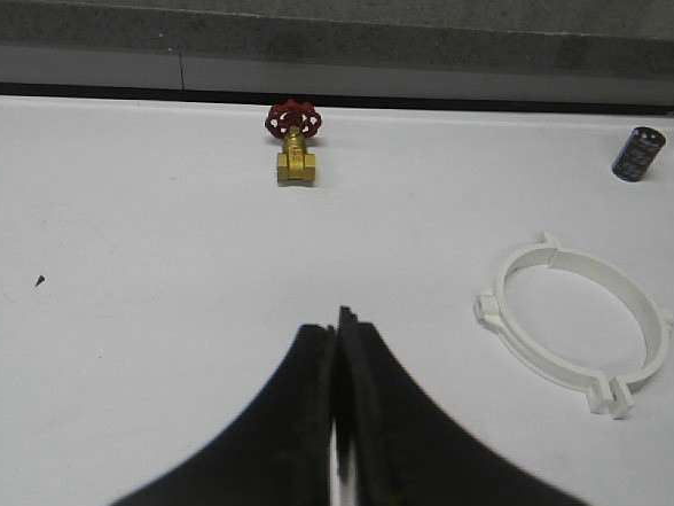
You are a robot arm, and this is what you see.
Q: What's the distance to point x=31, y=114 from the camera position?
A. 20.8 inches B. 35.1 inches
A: A.
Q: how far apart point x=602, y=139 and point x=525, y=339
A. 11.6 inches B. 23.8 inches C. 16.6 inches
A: A.
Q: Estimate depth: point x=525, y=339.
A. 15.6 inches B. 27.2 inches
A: A.
